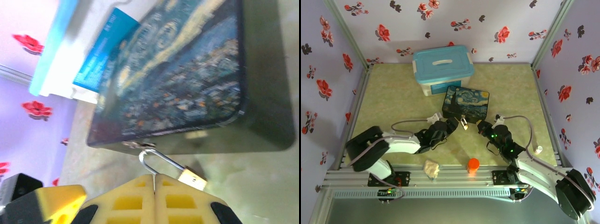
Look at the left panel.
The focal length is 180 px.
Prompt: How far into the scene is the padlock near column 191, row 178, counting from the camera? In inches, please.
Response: 7.4

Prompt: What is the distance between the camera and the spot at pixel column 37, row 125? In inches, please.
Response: 30.5

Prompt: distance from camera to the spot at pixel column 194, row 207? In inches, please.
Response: 2.5

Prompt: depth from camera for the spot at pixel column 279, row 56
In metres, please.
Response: 0.172

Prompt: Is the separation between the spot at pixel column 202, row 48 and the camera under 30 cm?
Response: Yes

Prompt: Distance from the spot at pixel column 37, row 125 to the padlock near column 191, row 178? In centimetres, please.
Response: 79.0

